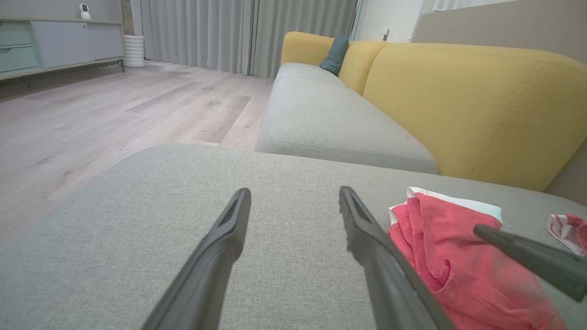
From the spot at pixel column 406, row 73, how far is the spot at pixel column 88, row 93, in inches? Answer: Roughly 88.2 inches.
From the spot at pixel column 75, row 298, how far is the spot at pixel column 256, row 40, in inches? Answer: Roughly 149.7 inches.
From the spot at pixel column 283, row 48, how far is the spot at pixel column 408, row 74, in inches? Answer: Roughly 81.1 inches.
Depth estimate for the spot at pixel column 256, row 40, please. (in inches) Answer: Roughly 130.4 inches.
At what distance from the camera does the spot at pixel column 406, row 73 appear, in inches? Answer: Roughly 40.9 inches.
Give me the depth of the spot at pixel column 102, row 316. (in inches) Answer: Roughly 6.7 inches.
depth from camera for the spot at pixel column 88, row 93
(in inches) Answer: Roughly 66.4 inches.
